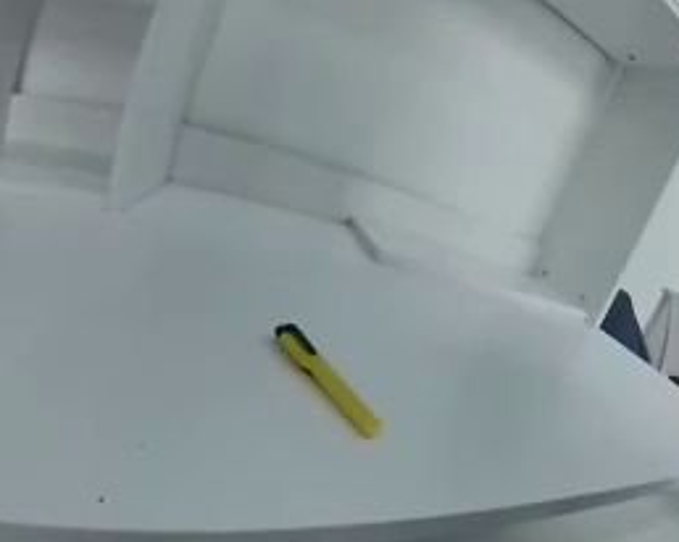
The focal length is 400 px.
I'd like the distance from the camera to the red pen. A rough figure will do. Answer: The camera can't see the red pen from here.
Camera-to-yellow pen range? A rough figure will do. Answer: Somewhere near 22 centimetres.
